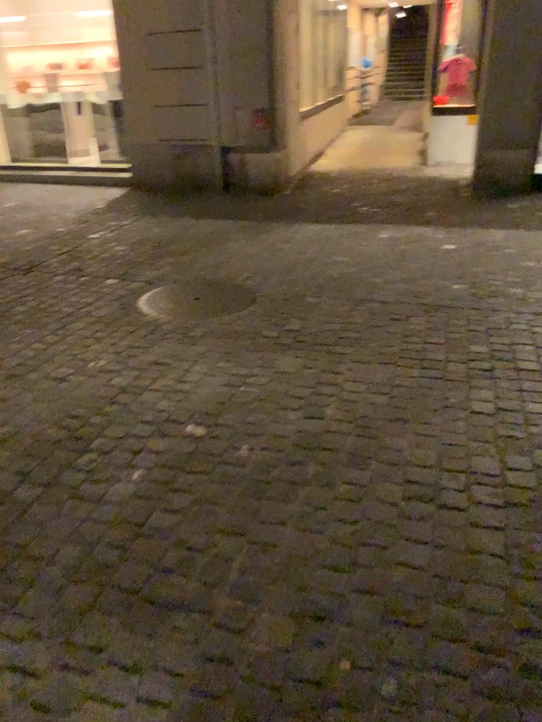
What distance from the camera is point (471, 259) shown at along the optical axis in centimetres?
432

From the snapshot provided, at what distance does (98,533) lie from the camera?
181cm

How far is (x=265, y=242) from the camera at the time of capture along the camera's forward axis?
4922 millimetres

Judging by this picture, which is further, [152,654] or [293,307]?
[293,307]

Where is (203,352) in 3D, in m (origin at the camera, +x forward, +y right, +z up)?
(2.97, -0.33, 0.00)

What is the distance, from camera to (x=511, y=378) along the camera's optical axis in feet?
8.65

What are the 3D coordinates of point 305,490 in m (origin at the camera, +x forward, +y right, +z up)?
(1.96, 0.12, -0.45)

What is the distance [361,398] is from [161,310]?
155 cm

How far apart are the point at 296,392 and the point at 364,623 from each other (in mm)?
1182

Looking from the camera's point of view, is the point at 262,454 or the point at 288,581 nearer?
the point at 288,581

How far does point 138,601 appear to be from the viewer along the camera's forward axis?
1576 millimetres

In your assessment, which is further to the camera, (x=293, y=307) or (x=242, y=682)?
(x=293, y=307)

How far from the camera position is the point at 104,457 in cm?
215

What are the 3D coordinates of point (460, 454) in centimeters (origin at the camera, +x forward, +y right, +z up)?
(212, 68, -36)

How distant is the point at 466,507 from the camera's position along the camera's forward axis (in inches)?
73.6

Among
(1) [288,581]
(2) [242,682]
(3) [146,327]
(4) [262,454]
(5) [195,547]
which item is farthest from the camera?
(3) [146,327]

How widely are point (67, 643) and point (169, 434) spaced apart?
91 cm

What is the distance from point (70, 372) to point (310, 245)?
8.36 ft

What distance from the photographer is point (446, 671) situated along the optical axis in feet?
4.53

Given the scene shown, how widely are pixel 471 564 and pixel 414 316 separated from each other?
6.23 feet

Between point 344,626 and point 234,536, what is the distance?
432 millimetres

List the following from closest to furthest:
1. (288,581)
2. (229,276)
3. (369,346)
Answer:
(288,581) < (369,346) < (229,276)

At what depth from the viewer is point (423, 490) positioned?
195 centimetres
